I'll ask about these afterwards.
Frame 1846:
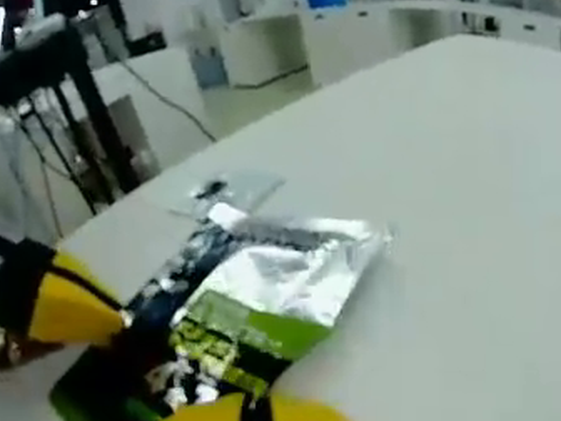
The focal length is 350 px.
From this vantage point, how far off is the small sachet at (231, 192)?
Maybe 0.26 m.
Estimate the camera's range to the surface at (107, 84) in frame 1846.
Estimated at 1.48 m.
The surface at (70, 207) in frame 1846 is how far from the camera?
Roughly 1.41 m from the viewpoint.
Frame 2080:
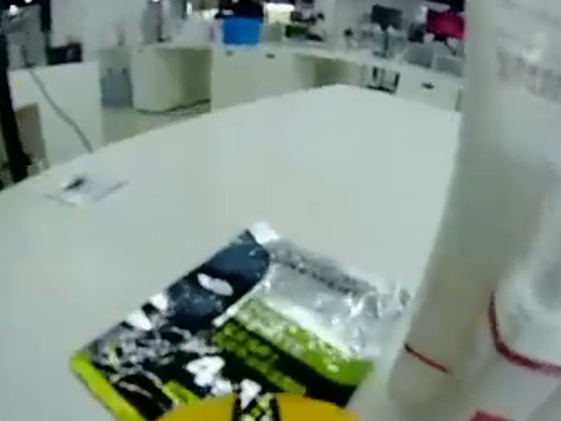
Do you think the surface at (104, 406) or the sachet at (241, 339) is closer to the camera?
I'd say the surface at (104, 406).
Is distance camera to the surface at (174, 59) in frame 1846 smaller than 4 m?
yes
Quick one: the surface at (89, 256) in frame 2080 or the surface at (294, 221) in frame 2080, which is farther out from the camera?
My answer is the surface at (294, 221) in frame 2080.
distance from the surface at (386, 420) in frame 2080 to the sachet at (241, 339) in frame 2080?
Best guess: 0.08 m.
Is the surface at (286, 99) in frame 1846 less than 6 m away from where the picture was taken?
yes
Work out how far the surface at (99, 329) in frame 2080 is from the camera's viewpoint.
Estimated at 0.16 m.
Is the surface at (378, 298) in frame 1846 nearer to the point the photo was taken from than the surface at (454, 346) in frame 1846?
no
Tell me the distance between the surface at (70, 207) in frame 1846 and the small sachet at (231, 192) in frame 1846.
It's about 1.47 m.
